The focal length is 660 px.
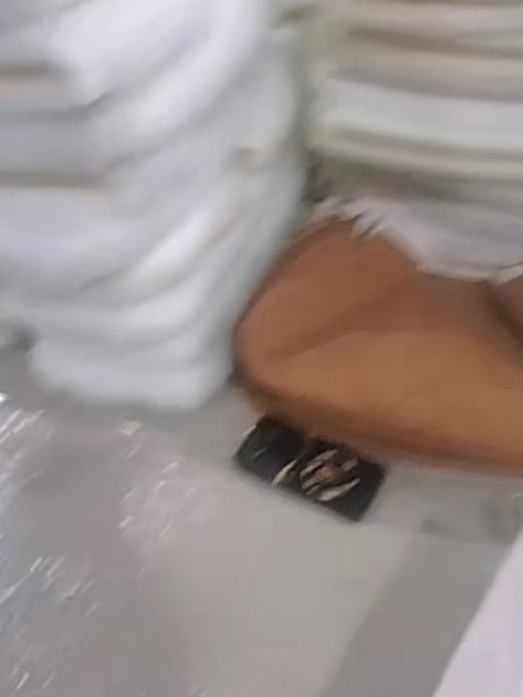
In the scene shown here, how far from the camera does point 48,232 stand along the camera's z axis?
2.108 ft

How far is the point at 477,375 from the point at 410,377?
69 millimetres

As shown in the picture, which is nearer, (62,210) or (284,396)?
(62,210)

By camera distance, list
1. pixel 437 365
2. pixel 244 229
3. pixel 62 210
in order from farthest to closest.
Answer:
pixel 244 229, pixel 437 365, pixel 62 210

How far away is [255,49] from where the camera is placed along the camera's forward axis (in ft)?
2.473

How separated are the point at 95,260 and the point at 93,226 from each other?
37 mm

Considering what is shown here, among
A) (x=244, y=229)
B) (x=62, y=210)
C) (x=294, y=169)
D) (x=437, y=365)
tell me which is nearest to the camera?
(x=62, y=210)

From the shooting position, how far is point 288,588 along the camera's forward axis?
2.208 ft

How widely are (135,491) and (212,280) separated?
0.829 ft

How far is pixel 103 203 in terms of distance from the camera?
24.70 inches

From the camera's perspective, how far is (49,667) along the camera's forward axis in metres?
0.646

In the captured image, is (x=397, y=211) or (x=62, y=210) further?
(x=397, y=211)

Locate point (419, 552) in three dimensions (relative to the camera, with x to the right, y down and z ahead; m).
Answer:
(0.171, 0.222, 0.680)

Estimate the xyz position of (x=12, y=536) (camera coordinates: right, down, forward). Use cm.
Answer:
(-28.1, 21.7, 75.0)

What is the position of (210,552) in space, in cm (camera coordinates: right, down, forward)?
(-5.5, 22.3, 69.7)

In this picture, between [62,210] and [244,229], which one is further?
[244,229]

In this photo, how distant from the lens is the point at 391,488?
2.354 feet

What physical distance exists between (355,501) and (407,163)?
1.371ft

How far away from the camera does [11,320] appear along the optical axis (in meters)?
0.817

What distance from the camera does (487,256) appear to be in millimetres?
911

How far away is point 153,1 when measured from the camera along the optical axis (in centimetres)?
57.5

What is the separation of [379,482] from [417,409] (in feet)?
0.309

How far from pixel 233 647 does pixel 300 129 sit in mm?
620
